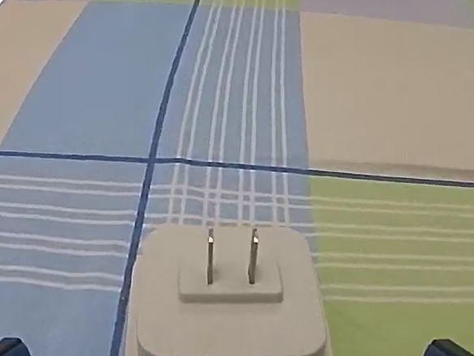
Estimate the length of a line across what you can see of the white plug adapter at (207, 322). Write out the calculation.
True size ≈ 5.9 cm
Edges: (126, 322), (327, 322)
Apparent size = 327 − 126 = 201 px
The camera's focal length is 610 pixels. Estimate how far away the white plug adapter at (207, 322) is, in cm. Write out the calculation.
Distance from the camera = focal length × true size / apparent size = 610 × 5.9 / 201 = 17.9 cm
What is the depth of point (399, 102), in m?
0.319
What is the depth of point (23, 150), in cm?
27.1
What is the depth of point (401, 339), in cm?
20.3
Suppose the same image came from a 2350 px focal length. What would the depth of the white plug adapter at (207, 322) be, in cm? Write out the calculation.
Distance from the camera = focal length × true size / apparent size = 2350 × 5.9 / 201 = 69.0 cm
